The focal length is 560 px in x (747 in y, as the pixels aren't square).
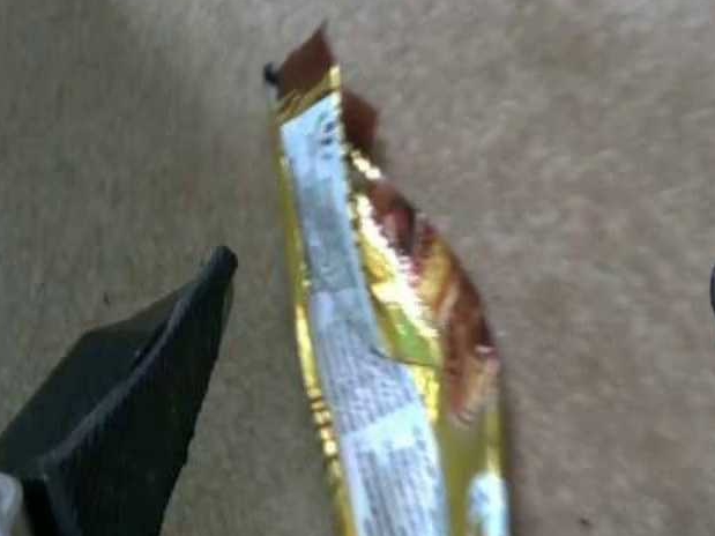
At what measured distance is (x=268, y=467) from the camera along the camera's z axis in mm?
190

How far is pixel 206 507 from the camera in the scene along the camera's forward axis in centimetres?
18.8

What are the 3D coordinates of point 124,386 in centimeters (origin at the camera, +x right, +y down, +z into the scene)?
(-3.4, 1.3, 8.9)

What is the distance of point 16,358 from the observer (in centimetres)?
21.5

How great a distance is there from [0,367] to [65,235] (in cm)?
4.1

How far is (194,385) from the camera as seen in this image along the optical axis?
0.360 ft

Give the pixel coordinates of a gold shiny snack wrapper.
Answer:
(393,386)

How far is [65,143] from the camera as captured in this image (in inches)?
9.56

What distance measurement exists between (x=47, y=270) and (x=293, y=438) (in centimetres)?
10.7

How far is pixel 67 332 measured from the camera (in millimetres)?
216

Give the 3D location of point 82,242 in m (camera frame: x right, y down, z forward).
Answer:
(-0.102, -0.007, 0.227)

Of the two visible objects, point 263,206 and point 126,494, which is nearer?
point 126,494

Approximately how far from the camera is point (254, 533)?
0.183 m

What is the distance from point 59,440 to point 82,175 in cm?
17.6

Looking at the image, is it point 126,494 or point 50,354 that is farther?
point 50,354

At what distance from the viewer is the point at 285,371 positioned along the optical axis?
0.200m

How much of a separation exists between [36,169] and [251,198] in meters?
0.087
